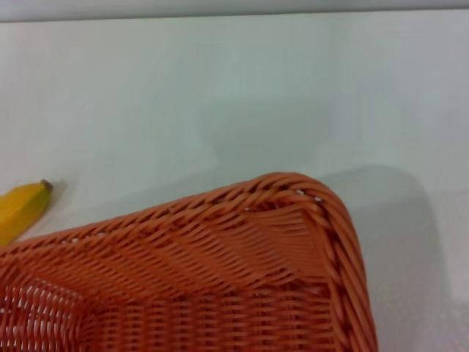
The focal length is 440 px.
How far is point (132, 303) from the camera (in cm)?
35.0
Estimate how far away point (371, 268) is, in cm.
30.3
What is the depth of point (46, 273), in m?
0.31
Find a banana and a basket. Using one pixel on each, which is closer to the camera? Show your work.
Banana: at (25, 203), depth ≈ 41.9 cm
Basket: at (282, 284), depth ≈ 30.5 cm
Compare the depths: 30.5 < 41.9
Closer to the camera: basket
